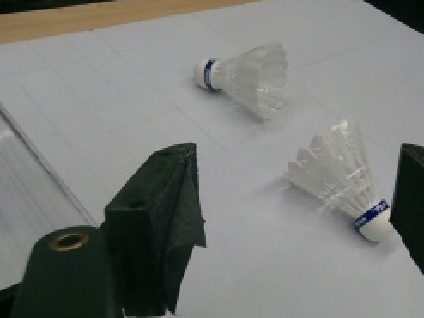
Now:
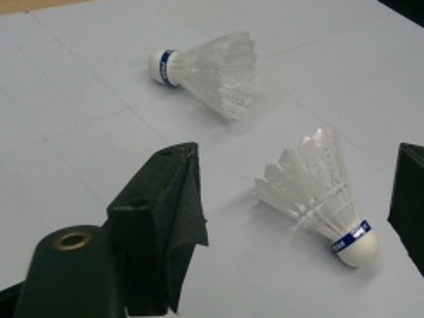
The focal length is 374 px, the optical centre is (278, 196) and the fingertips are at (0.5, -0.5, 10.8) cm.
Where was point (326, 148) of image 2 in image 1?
[350, 136]
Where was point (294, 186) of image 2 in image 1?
[322, 168]
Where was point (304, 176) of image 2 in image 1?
[331, 159]
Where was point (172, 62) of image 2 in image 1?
[215, 69]
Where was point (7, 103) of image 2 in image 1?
[78, 103]
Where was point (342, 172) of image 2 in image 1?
[364, 157]
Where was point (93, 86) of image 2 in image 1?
[147, 90]
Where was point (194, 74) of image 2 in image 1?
[234, 80]
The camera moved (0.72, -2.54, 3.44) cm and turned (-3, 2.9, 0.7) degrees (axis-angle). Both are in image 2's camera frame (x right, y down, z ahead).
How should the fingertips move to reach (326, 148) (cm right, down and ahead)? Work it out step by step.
In image 1: (350, 136)
Lens distortion: small
Corrected for the turn = (350, 136) rotated by (3, -2.9, -0.7) degrees = (330, 116)
Disparity in y = 116 - 148 = -32 px
Pixels from centre = 116 - 196 = -80 px
Depth = (focal length * move down - pixels from centre * move ahead) / disparity = (374 * (-2.54) - (-80) * 3.44) / (-32) = (-949.96 - (-275.2)) / (-32) = -674.76 / (-32) = 21.1 cm
Right of the camera = (x - centre x) * depth / focal length = (326 - 278) * 21.1 / 374 = 2.7 cm
Down from the camera = (y - centre y) * depth / focal length = (148 - 196) * 21.1 / 374 = -2.7 cm
From the fingertips = (right, down, depth) - fingertips = (2.7, -2.7, 21.1) - (0.5, -0.5, 10.8) = (2.2, -2.2, 10.3) cm
Would the fingertips close on that exact spot? no
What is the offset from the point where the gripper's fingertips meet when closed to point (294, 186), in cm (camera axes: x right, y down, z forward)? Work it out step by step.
In image 1: (322, 168)
Lens distortion: small
Corrected for the turn = (322, 168) rotated by (3, -2.9, -0.7) degrees = (303, 148)
Disparity in y = 148 - 186 = -38 px
Pixels from centre = 148 - 196 = -48 px
Depth = (focal length * move down - pixels from centre * move ahead) / disparity = (374 * (-2.54) - (-48) * 3.44) / (-38) = (-949.96 - (-165.12)) / (-38) = -784.84 / (-38) = 20.7 cm
Right of the camera = (x - centre x) * depth / focal length = (294 - 278) * 20.7 / 374 = 0.9 cm
Down from the camera = (y - centre y) * depth / focal length = (186 - 196) * 20.7 / 374 = -0.6 cm
From the fingertips = (right, down, depth) - fingertips = (0.9, -0.6, 20.7) - (0.5, -0.5, 10.8) = (0.4, -0.1, 9.9) cm
Would the fingertips close on that exact spot? no
